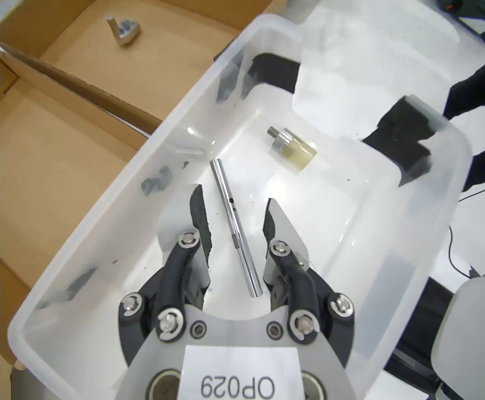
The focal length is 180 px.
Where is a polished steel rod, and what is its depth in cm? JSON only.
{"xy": [235, 227], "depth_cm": 19.7}
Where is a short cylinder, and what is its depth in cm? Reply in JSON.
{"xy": [293, 148], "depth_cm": 20.2}
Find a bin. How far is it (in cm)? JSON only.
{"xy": [273, 22], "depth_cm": 14.0}
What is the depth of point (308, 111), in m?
0.226
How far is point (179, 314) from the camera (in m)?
0.060
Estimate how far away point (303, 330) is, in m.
0.057
